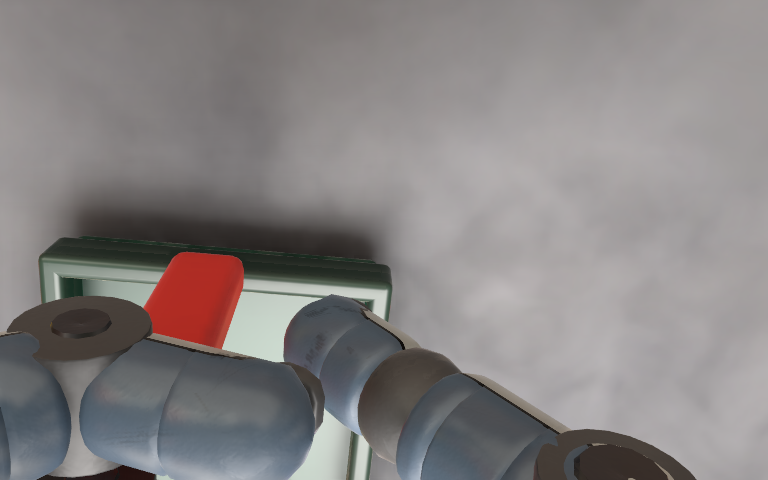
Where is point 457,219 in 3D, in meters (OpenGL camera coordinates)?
(0.020, 0.006, -0.187)

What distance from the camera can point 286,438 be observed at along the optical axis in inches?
2.99

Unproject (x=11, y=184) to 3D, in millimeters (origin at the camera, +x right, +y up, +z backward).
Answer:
(-97, 14, -180)

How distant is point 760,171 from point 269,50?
0.133 meters

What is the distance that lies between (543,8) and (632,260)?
7.3 cm

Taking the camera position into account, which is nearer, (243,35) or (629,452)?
(629,452)

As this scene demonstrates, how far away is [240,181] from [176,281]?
48 mm

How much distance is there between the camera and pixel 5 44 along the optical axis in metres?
0.167

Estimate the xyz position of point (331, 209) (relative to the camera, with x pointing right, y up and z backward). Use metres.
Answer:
(-0.014, 0.008, -0.185)

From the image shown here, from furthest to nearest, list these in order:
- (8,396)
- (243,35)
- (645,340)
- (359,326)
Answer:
(645,340) → (243,35) → (359,326) → (8,396)

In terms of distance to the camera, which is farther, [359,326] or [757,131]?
[757,131]

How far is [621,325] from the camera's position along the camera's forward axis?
20.1cm

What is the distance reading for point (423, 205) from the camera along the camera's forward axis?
185mm

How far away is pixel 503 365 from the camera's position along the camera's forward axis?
20.4cm

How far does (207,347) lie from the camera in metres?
0.084

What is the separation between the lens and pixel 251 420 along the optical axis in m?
0.074

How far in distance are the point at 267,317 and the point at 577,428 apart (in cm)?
10.1

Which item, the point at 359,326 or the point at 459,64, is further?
the point at 459,64

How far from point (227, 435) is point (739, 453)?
0.199 metres

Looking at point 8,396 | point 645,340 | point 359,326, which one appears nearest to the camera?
point 8,396

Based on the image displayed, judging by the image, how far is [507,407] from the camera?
0.093 m

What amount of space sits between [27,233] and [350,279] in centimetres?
8.9

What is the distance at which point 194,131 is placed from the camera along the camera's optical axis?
17.6cm
